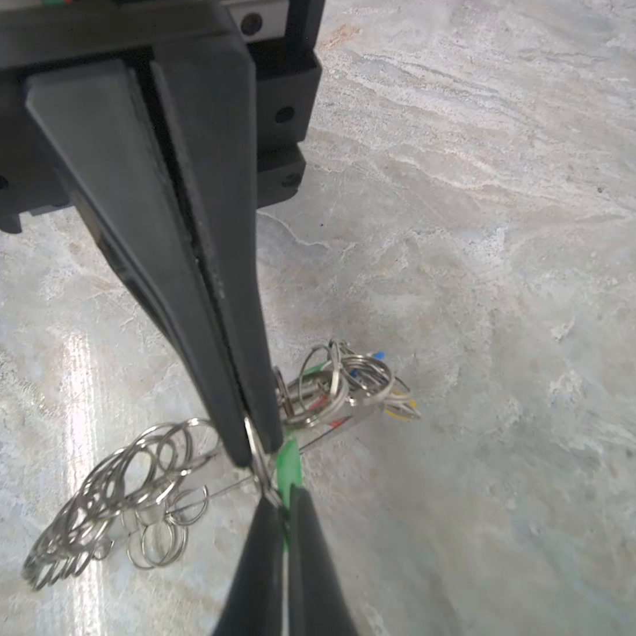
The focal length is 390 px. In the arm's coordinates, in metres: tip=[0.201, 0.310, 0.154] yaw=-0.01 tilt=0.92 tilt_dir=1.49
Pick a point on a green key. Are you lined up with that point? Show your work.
Green key: at (288, 462)
Where the gripper would land if it went straight down: (256, 499)
Offset right in the picture: about 0.001 m
Offset up in the picture: about 0.010 m
Picture right, in the arm's axes = (cos(yaw), sin(yaw)) = (cos(-0.01), sin(-0.01)) = (1.000, -0.010)
Picture up, in the arm's axes = (-sin(yaw), cos(yaw)) = (0.010, 1.000)
Move = offset right * picture right + offset up * picture up = 0.001 * (1.000, -0.010) + 0.010 * (0.010, 1.000) = (0.001, 0.010) m
Goal = tip + move = (0.201, 0.310) + (0.001, 0.010) = (0.202, 0.320) m
Distance to move = sqrt(0.001^2 + 0.010^2) = 0.010 m
Lined up (within 0.02 m)? 0.010 < 0.02, so yes
